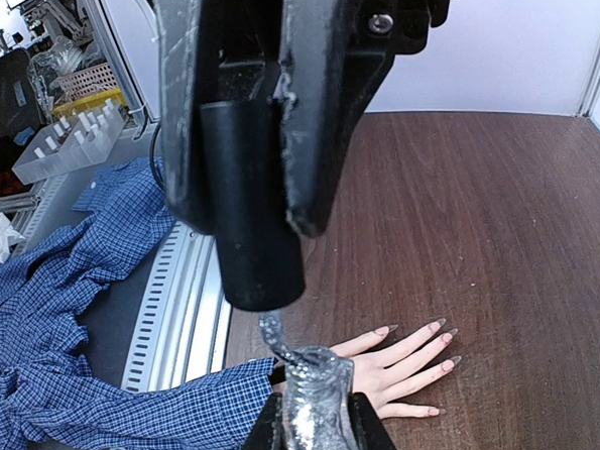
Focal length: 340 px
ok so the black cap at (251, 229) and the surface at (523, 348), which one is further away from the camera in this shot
The surface at (523, 348).
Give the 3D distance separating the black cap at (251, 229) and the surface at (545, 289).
The distance is about 43.0 cm.
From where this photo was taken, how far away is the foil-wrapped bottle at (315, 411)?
Maybe 7.0 cm.
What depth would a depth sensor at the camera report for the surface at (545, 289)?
Approximately 34.2 cm.
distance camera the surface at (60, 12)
81.5 cm.
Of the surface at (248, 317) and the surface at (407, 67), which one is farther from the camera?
Farther: the surface at (407, 67)
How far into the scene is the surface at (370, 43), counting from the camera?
8.5 cm from the camera.
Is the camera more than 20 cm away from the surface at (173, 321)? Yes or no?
Yes
